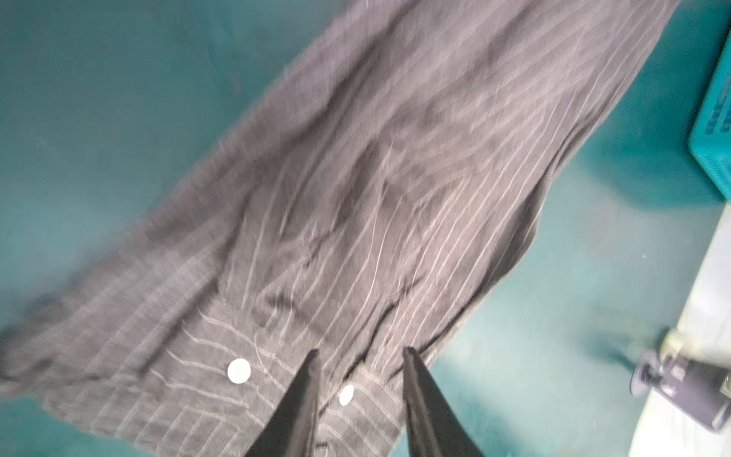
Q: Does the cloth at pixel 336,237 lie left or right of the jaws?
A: Left
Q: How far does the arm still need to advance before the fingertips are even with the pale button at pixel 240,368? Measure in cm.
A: 4.3 centimeters
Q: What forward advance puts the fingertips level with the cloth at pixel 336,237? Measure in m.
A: 0.084 meters
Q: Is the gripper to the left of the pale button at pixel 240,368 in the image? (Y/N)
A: N
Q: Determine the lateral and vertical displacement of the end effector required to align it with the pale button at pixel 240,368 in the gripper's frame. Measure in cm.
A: Left: 7.4 centimeters / down: 5.9 centimeters
